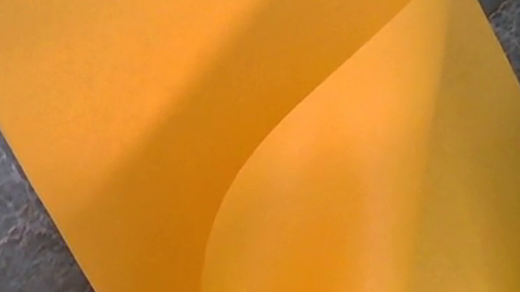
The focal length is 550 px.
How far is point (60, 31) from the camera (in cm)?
9.8
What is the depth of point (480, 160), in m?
0.112
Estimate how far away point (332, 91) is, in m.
0.105
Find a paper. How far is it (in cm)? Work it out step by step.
Position in the image: (217, 78)
Edges: (79, 262), (485, 20)
Size in pixels = √((485 − 79)² + (262 − 20)²) = 473 px
Real size ≈ 9.5 cm
Distance from the camera = focal length × real size / size in pixels = 550 × 9.5 / 473 = 11.0 cm
